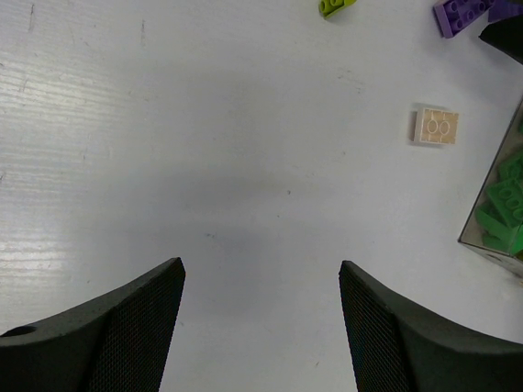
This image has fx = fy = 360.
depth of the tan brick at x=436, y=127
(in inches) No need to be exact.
13 inches, roughly.
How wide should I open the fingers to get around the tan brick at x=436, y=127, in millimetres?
32 millimetres, roughly.
